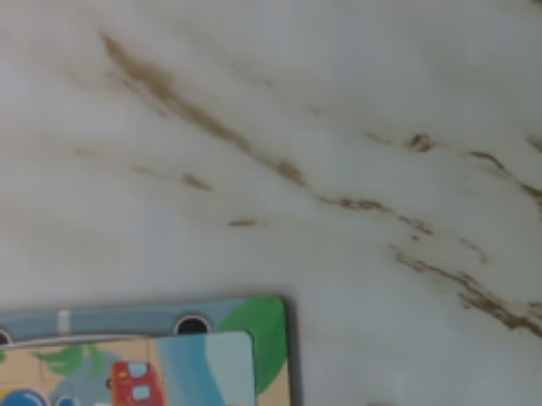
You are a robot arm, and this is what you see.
Query: Estimate how far from the lens the point at 531,302 is. I need it in m. Tell me briefly.
Result: Its depth is about 0.41 m.
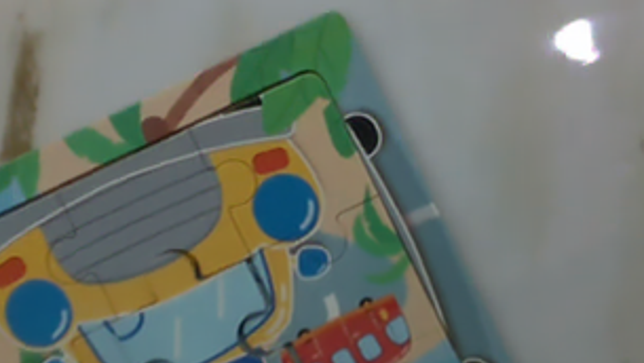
Query: Estimate how far from the lens the point at 455,256 is. I need it in m. Tell me briefly.
Result: Its depth is about 0.27 m.
